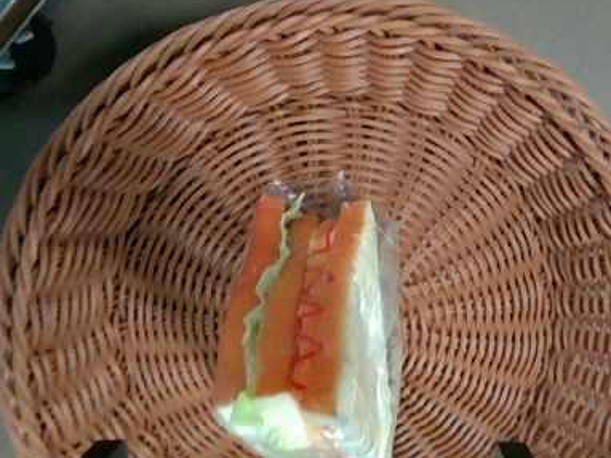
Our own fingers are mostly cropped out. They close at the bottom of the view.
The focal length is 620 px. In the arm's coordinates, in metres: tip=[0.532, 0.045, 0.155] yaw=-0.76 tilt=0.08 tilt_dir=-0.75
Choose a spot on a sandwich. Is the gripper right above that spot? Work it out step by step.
Sandwich: at (312, 345)
Where the gripper would land: (316, 421)
Offset right in the image ≈ -0.001 m
Offset up in the image ≈ 0.017 m
Image right, in the arm's axes = (cos(yaw), sin(yaw)) = (cos(-0.76), sin(-0.76)) = (0.725, -0.689)
Image up, in the arm's axes = (-sin(yaw), cos(yaw)) = (0.689, 0.725)
Move = offset right · image right + offset up · image up = -0.001 · (0.725, -0.689) + 0.017 · (0.689, 0.725) = (0.011, 0.013) m
Goal = tip + move = (0.532, 0.045) + (0.011, 0.013) = (0.543, 0.058) m
Length of the move = √(0.011² + 0.013²) = 0.017 m
Lined up (within 0.02 m)? 0.017 < 0.02, so yes
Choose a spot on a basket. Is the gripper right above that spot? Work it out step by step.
Basket: at (519, 183)
Where the gripper would land: (316, 421)
Offset right in the image ≈ 0.101 m
Offset up in the image ≈ 0.063 m
Image right, in the arm's axes = (cos(yaw), sin(yaw)) = (cos(-0.76), sin(-0.76)) = (0.725, -0.689)
Image up, in the arm's axes = (-sin(yaw), cos(yaw)) = (0.689, 0.725)
Move = offset right · image right + offset up · image up = 0.101 · (0.725, -0.689) + 0.063 · (0.689, 0.725) = (0.117, -0.024) m
Goal = tip + move = (0.532, 0.045) + (0.117, -0.024) = (0.649, 0.021) m
Length of the move = √(0.117² + (-0.024)²) = 0.119 m
Lined up (within 0.02 m)? 0.119 ≥ 0.02, so no
